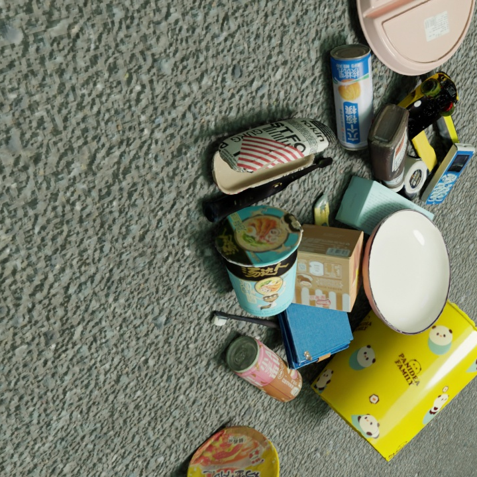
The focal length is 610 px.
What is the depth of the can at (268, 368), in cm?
91.9
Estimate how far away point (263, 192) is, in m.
0.791
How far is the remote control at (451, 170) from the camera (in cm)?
107.3
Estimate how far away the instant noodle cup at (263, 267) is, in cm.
79.7
